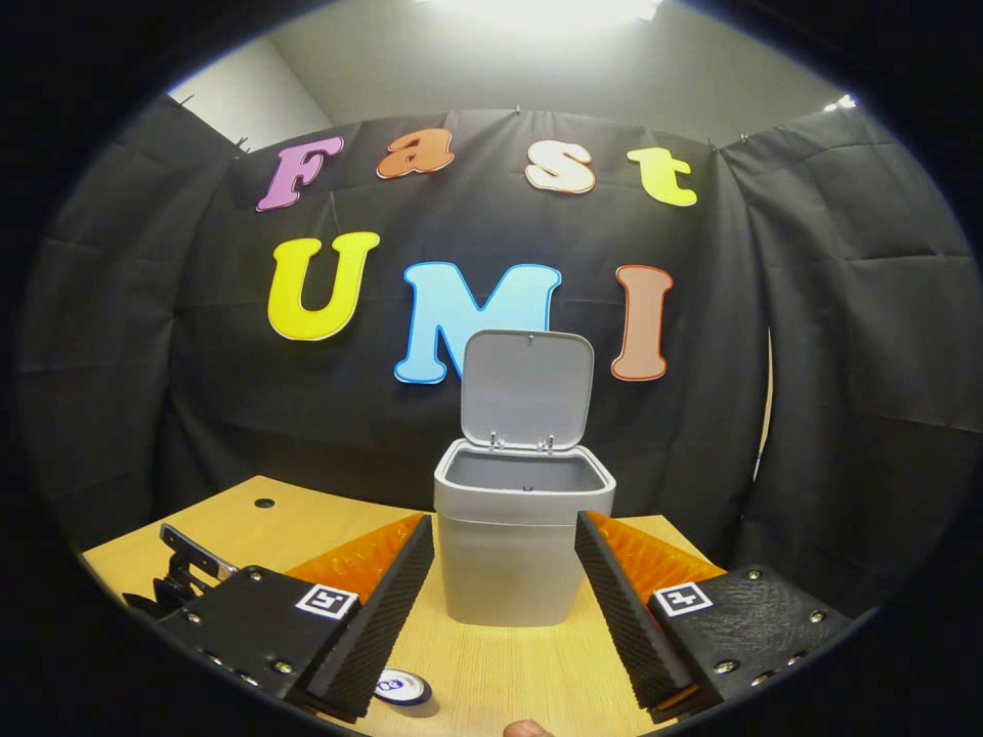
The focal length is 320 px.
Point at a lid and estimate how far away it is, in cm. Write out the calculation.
Position in the image: (525, 387)
Edge pixels: (462, 386), (590, 392)
Apparent size = sqrt((590 - 462)^2 + (392 - 386)^2) = 128 px
Actual size ≈ 19.1 cm
Depth = focal length * actual size / apparent size = 320 * 19.1 / 128 = 47.8 cm
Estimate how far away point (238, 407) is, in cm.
67.2
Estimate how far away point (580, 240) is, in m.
0.671
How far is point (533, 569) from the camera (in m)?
0.317
